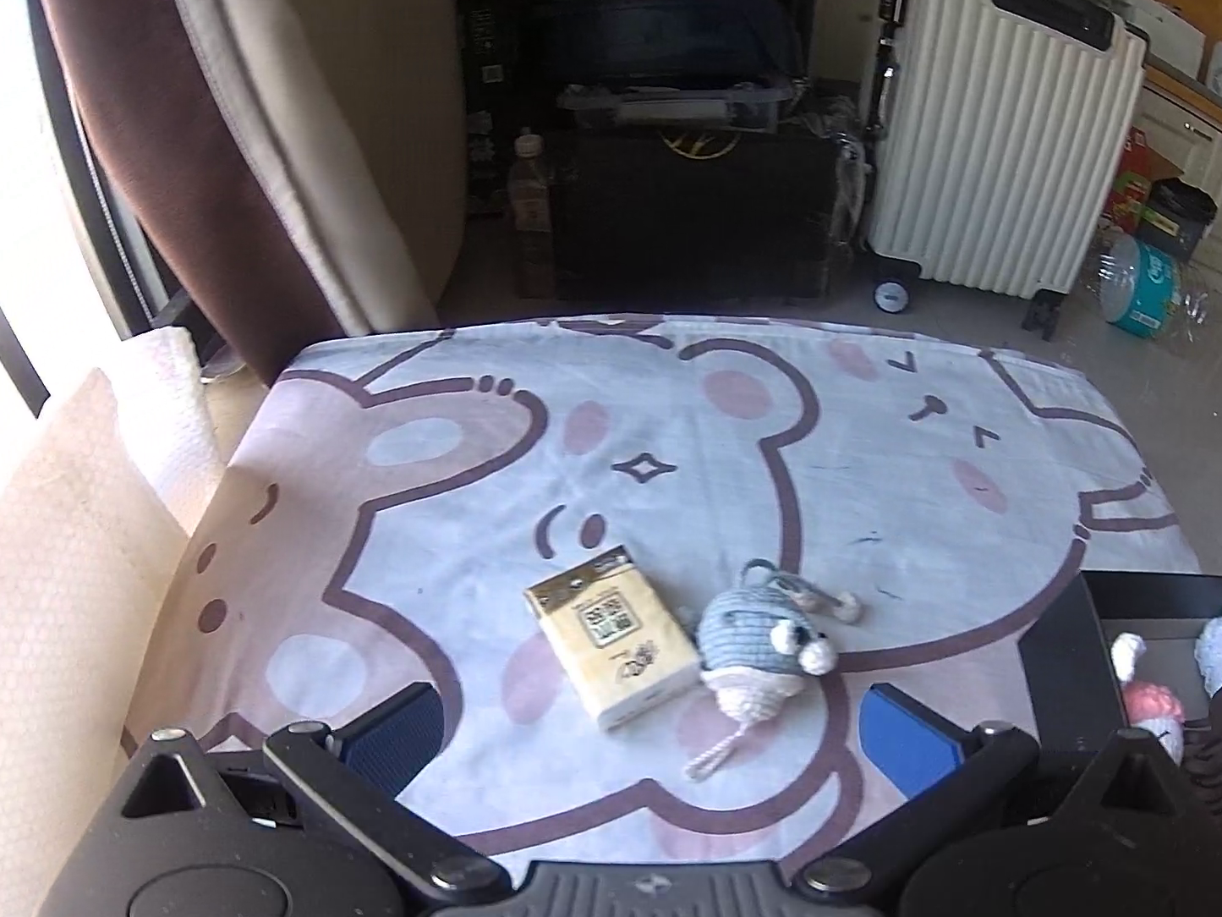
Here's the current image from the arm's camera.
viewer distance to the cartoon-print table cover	37.8 centimeters.
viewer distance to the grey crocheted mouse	25.9 centimeters.
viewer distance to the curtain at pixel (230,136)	26.0 centimeters.
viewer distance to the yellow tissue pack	27.8 centimeters.
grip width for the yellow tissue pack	5.5 centimeters.
